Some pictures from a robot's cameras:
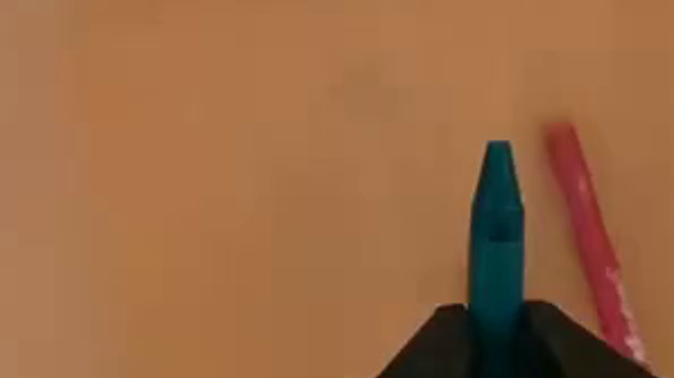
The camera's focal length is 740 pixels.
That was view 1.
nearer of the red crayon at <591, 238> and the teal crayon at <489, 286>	teal crayon
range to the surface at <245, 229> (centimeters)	20
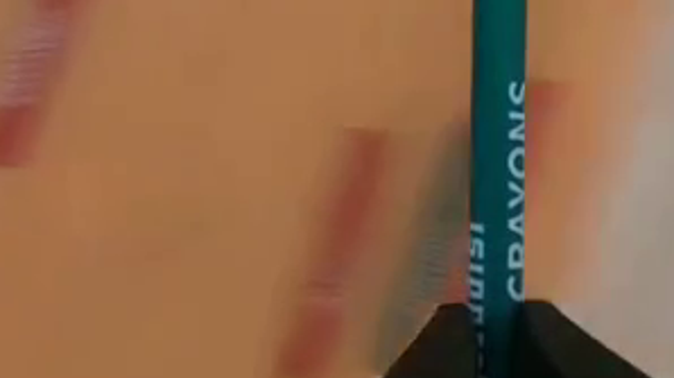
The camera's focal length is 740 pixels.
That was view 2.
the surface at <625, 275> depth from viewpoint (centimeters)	23
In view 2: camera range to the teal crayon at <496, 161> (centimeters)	10
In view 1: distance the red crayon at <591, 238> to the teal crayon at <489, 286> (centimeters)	9
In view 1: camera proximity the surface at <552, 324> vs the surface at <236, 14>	surface at <552, 324>
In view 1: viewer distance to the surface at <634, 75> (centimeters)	18
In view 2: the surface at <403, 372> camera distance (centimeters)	8
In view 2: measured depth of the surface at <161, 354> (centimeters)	24
